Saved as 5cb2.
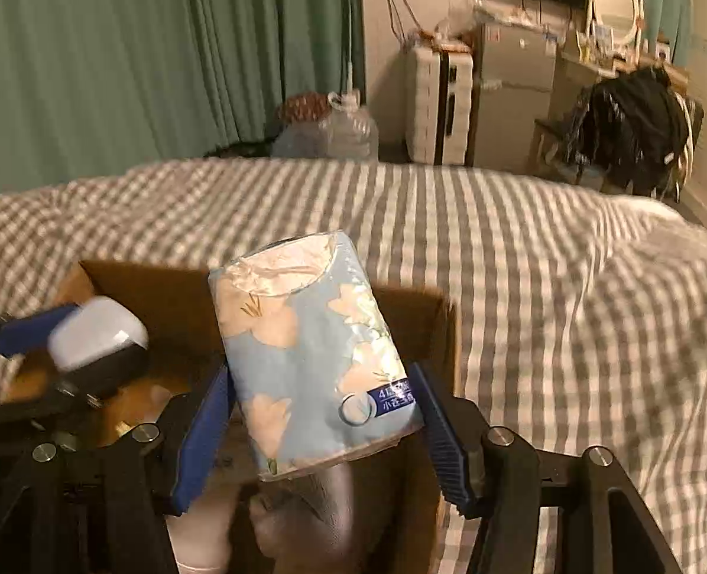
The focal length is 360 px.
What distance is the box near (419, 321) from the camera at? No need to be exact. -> Roughly 168 mm
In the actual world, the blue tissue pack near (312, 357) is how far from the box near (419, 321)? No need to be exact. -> Roughly 77 mm
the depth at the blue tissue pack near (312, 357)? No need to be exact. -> Roughly 104 mm
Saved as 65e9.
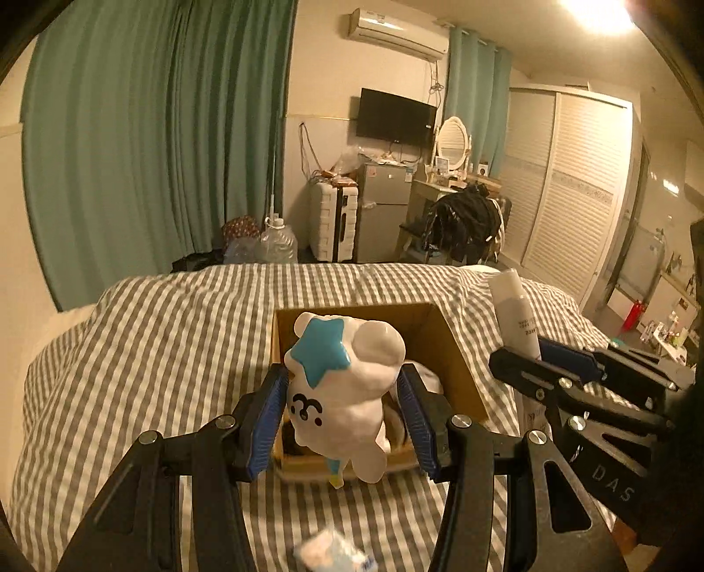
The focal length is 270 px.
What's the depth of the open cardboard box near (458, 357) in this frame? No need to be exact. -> Roughly 296 mm
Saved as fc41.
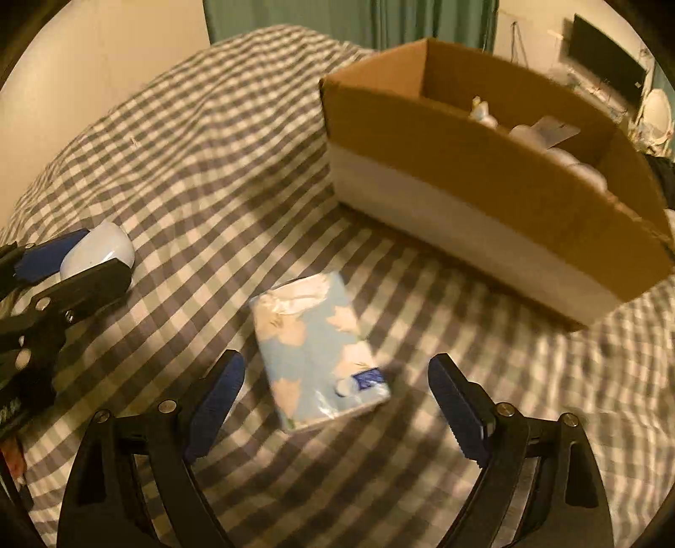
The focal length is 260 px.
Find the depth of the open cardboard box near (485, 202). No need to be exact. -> Roughly 103 mm
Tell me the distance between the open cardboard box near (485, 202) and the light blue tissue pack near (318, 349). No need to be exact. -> Roughly 104 mm
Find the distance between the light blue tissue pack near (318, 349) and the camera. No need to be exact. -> Roughly 117 mm
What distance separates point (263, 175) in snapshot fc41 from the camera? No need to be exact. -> Roughly 198 mm
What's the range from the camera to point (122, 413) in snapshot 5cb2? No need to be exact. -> Roughly 219 mm
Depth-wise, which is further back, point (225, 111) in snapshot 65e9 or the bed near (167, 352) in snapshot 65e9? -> Point (225, 111) in snapshot 65e9
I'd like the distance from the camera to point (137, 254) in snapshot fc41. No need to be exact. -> Roughly 115 mm
